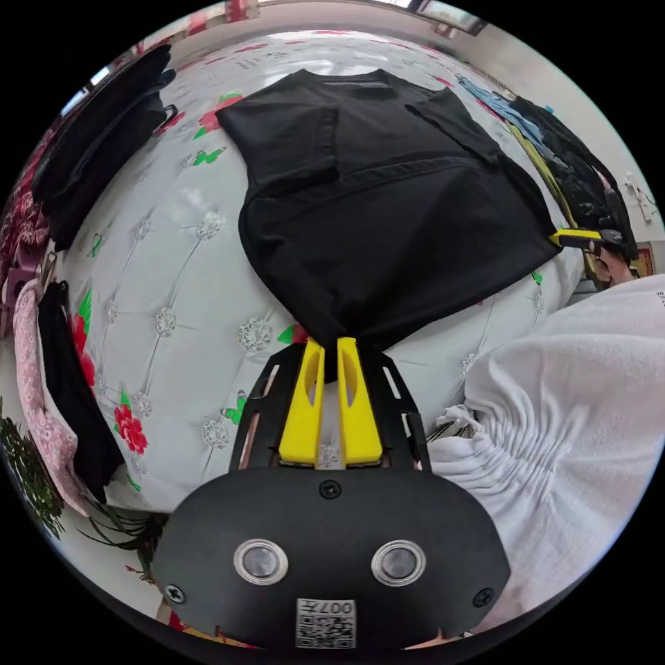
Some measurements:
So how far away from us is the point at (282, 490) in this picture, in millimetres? 44 millimetres.
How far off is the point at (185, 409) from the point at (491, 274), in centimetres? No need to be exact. 42 centimetres.
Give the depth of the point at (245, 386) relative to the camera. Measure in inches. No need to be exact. 7 inches.
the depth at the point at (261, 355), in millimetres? 188 millimetres.
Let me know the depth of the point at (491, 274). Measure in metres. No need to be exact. 0.20 metres.
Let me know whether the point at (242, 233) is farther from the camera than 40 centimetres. No.
